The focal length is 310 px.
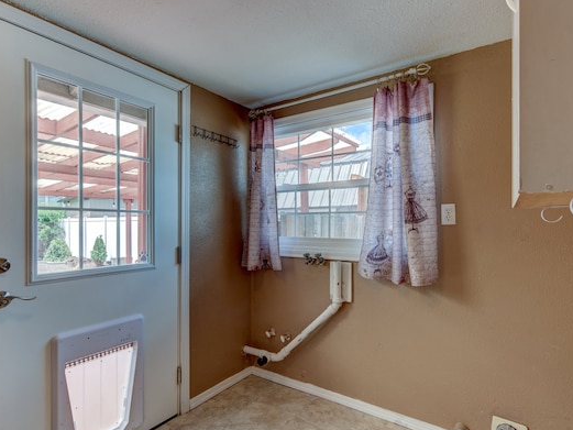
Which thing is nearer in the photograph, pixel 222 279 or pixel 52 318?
pixel 52 318

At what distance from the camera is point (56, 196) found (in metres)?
1.48

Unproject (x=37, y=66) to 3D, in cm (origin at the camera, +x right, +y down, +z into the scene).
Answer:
(-113, -67, 144)

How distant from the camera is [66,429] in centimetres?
143

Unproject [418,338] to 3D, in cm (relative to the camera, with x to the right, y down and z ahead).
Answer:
(79, 74, 184)

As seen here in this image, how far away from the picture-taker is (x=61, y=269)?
1485mm

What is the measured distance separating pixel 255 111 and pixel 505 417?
248cm

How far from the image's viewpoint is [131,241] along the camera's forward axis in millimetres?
1778

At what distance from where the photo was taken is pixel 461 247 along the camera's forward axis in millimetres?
1723

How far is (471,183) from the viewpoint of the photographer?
1705mm

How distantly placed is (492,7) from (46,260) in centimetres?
229

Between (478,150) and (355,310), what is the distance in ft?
3.90

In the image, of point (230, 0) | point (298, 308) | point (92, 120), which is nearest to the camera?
point (230, 0)

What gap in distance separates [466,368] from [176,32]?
2325mm

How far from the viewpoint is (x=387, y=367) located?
1926mm

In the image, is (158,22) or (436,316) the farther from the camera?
(436,316)

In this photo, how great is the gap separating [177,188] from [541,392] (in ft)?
7.41

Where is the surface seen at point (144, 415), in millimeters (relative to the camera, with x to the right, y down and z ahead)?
(-820, 1159, 1758)

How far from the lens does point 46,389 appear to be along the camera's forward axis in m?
1.41

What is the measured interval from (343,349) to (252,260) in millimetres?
890

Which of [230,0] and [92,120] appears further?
[92,120]

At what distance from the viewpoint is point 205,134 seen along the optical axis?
2.20 meters

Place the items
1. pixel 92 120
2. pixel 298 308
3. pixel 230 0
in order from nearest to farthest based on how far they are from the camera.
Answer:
pixel 230 0 → pixel 92 120 → pixel 298 308
